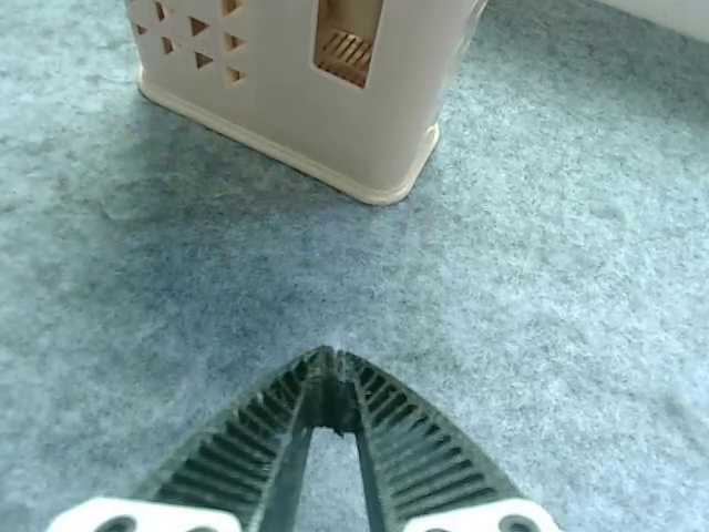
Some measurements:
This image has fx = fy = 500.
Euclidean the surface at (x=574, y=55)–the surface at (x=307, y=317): 10 in.
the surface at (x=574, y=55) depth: 13 in.
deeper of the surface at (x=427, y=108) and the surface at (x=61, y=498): The surface at (x=427, y=108).
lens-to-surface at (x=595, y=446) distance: 7 in.
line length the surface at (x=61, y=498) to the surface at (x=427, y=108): 7 in.
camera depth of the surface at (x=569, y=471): 7 in.
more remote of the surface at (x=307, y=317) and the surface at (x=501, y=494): The surface at (x=307, y=317).
